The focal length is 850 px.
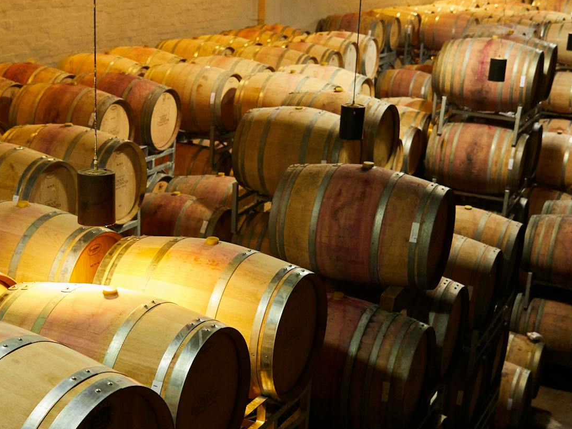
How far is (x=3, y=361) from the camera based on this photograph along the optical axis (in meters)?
2.18

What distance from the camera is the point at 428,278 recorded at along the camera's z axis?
14.3ft

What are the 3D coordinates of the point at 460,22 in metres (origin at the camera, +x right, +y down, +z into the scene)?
(3.10, -3.42, 15.86)

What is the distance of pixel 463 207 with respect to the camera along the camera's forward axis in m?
6.71

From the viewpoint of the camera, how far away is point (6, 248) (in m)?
4.00

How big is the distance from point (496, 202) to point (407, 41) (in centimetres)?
838

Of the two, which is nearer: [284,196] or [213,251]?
[213,251]

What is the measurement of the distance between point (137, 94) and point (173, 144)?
70 cm

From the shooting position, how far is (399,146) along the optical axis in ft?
25.3

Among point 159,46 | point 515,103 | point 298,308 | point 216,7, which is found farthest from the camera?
point 216,7

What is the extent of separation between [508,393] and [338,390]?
2.98m

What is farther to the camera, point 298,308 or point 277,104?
point 277,104

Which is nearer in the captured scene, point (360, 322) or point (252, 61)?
point (360, 322)

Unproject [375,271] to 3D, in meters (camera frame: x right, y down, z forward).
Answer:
(0.45, 0.29, 4.32)

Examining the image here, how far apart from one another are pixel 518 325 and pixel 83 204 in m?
5.21

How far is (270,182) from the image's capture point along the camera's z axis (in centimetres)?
609

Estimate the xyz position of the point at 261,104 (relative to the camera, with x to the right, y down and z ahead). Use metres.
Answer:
(-0.24, -1.03, 8.13)

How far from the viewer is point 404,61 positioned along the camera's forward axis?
55.1 feet

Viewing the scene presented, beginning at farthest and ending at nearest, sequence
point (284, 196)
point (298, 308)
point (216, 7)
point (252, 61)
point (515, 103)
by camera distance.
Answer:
point (216, 7)
point (252, 61)
point (515, 103)
point (284, 196)
point (298, 308)

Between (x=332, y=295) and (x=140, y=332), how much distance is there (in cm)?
163

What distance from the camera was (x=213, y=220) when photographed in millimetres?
6370

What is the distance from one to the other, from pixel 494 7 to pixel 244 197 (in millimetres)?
13811

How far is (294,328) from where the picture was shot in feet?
11.5
